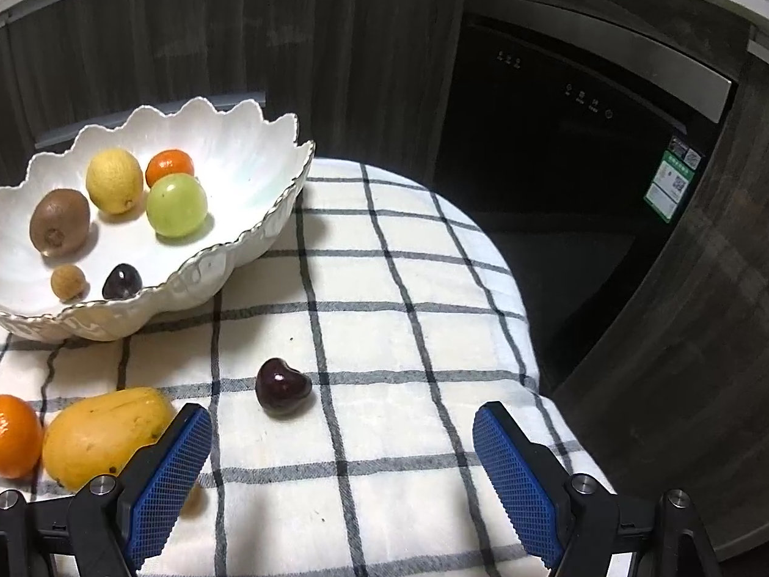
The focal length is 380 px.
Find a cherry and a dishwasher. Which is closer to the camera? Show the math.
Cherry: pixel (281, 387), depth ≈ 17.9 cm
Dishwasher: pixel (579, 125), depth ≈ 38.4 cm
Comparison: 17.9 < 38.4
Closer to the camera: cherry
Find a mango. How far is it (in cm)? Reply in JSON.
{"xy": [107, 434], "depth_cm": 14.1}
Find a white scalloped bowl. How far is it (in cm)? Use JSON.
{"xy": [250, 169], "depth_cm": 30.9}
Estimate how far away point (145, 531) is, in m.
0.063
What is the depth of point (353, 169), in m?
0.365
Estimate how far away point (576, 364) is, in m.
0.469
